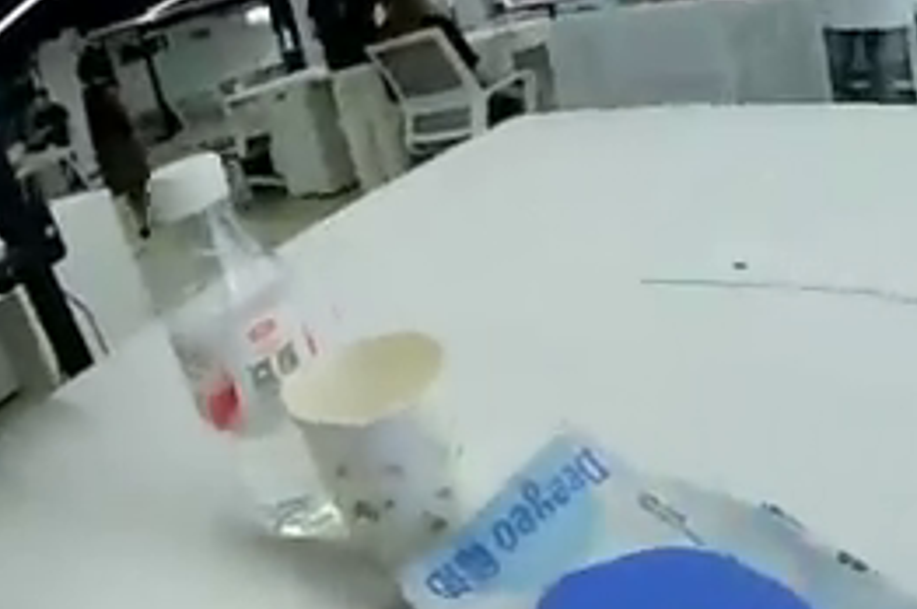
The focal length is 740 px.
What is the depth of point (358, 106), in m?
3.492
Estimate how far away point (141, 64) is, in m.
4.568
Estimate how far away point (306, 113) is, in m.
3.904
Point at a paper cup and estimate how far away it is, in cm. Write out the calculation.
Position in the image: (334, 393)
Opposite edges: (320, 478), (443, 420)
Apparent span = sqrt((443 - 320)**2 + (478 - 420)**2) = 136 px
Physical span ~ 5.4 cm
Depth = focal length * physical span / apparent span = 740 * 5.4 / 136 = 29.4 cm
